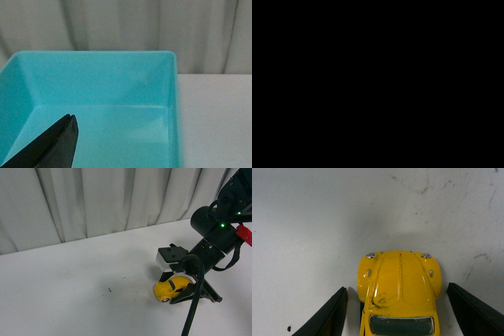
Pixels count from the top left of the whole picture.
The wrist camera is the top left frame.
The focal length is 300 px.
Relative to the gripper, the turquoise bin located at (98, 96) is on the left.
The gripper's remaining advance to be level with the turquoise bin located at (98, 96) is 307 mm.
